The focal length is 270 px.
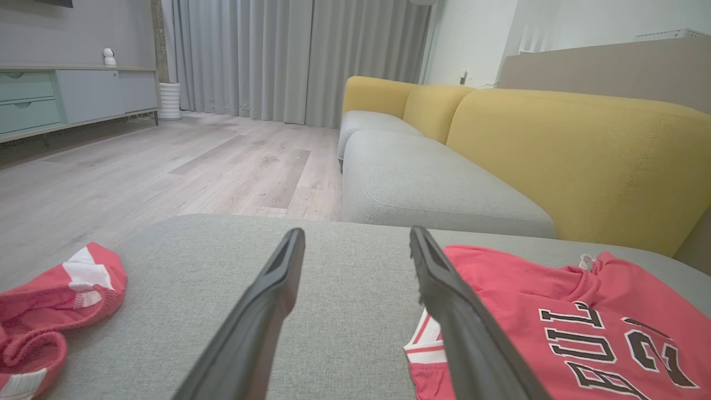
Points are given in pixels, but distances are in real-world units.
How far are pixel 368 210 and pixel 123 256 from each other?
0.496m

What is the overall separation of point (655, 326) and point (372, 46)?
12.444 ft

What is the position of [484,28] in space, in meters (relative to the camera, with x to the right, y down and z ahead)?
(0.948, -1.355, 1.953)

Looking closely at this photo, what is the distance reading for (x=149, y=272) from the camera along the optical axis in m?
0.308

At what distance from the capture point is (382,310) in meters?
0.285

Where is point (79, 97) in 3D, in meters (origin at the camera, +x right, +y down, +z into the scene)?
(-1.781, -0.742, 1.659)

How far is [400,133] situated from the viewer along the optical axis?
1723 mm

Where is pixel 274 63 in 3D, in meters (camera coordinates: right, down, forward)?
(-1.015, -1.867, 3.362)

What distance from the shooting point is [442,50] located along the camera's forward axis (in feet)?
9.064

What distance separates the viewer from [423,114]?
2105 millimetres

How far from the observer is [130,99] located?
2.136 m

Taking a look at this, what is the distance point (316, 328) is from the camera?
0.257 m

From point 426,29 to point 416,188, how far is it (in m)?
3.477

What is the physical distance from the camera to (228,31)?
10.402ft

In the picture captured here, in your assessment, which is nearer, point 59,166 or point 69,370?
point 69,370

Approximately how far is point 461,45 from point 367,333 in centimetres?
274.8

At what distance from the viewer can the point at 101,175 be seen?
137.5cm

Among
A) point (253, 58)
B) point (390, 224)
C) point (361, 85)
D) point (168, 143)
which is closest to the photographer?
point (390, 224)

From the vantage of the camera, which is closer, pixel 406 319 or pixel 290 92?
pixel 406 319

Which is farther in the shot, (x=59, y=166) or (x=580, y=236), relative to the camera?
(x=59, y=166)

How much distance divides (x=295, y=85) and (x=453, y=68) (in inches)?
78.57

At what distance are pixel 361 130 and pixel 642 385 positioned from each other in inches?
61.21

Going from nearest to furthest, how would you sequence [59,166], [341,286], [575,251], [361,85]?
[341,286], [575,251], [59,166], [361,85]
